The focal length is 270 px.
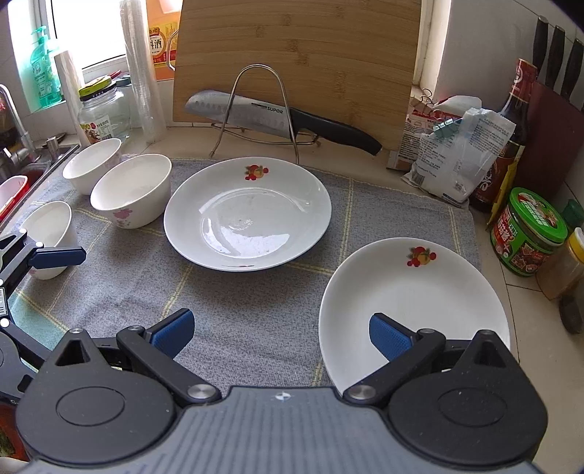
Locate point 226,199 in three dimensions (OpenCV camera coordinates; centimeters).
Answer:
(-6.9, -6.2, 32.9)

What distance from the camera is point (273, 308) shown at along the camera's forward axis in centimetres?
24.3

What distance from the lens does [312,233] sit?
266 mm

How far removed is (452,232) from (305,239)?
0.655 ft

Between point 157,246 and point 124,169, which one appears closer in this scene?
point 157,246

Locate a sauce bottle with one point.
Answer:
(513, 116)

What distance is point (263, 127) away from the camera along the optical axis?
36.0 centimetres

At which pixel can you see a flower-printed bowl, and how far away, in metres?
(131, 189), 0.325 metres

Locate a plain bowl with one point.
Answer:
(91, 164)

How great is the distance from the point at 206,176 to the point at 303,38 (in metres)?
0.233

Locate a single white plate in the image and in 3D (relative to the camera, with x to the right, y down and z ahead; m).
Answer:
[248,215], at (-0.040, -0.040, 0.313)

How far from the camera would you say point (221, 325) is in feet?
0.756

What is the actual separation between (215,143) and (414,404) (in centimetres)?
47.2

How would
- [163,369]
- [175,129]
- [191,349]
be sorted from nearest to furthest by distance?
[163,369]
[191,349]
[175,129]

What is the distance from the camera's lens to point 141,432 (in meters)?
0.036

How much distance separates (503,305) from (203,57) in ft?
1.726

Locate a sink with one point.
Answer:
(22, 170)

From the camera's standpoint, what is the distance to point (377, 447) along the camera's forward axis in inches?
1.40

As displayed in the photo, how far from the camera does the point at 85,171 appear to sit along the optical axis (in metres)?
0.358

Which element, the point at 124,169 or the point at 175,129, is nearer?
the point at 124,169

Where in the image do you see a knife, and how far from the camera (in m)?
(277,117), 0.342 m

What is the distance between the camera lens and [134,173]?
32.2cm

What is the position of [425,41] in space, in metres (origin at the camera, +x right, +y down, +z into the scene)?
(0.262, -0.383, 0.337)
